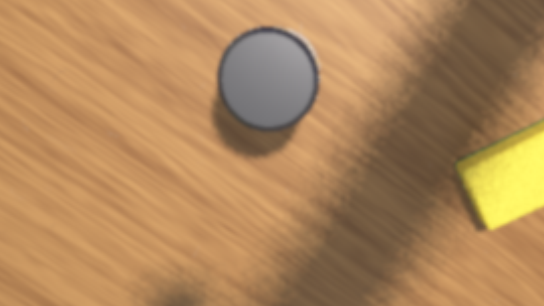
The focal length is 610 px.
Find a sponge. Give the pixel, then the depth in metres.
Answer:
(522,172), 0.479 metres

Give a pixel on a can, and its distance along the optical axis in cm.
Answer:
(268, 77), 39.7 cm

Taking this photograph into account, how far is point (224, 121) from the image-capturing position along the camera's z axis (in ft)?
1.731

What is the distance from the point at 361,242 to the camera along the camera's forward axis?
539 mm

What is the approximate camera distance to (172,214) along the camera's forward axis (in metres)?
0.546

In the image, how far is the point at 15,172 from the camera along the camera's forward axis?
1.801 ft

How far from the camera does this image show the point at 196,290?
0.558 m

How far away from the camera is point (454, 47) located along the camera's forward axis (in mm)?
503

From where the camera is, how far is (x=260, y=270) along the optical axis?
1.805 ft
